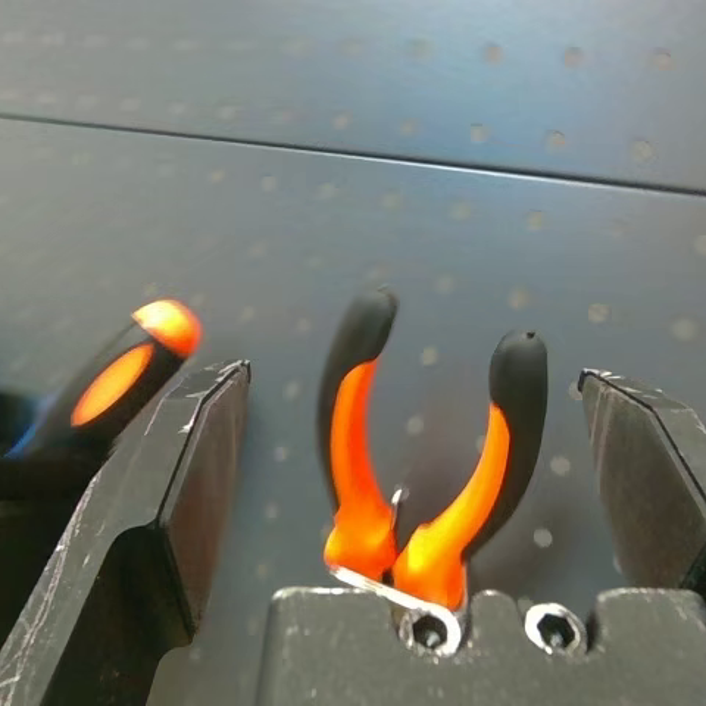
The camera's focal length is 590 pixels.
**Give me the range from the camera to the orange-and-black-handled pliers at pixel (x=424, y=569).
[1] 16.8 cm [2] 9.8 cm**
[1]

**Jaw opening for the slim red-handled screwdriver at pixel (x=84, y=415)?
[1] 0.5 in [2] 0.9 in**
[2]

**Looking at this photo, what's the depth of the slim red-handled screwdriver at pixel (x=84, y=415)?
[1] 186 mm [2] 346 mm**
[1]

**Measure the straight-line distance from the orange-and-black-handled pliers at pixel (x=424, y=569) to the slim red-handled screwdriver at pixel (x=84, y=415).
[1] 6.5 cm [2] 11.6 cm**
[2]

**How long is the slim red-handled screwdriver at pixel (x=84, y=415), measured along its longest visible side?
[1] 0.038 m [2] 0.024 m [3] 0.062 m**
[3]

